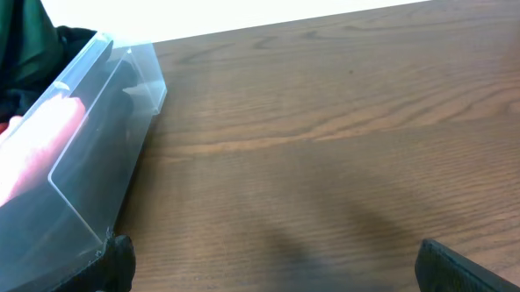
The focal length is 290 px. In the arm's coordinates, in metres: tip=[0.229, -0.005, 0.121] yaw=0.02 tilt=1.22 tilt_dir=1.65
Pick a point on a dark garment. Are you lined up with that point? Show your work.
Dark garment: pixel (38, 47)
Where the gripper would land if lowered vertically: below the picture
Gap right in the picture ≈ -0.226 m
Gap up in the picture ≈ 0.217 m
Picture right, in the arm's axes = (cos(yaw), sin(yaw)) = (cos(0.02), sin(0.02)) = (1.000, 0.020)
Picture up, in the arm's axes = (-sin(yaw), cos(yaw)) = (-0.020, 1.000)
Move = gap right × picture right + gap up × picture up = -0.226 × (1.000, 0.020) + 0.217 × (-0.020, 1.000) = (-0.230, 0.212) m
New position = tip + move = (0.229, -0.005) + (-0.230, 0.212) = (-0.001, 0.207) m
Distance to move = √((-0.230)² + 0.212²) = 0.313 m
Lined up (within 0.02 m)? 0.313 ≥ 0.02, so no
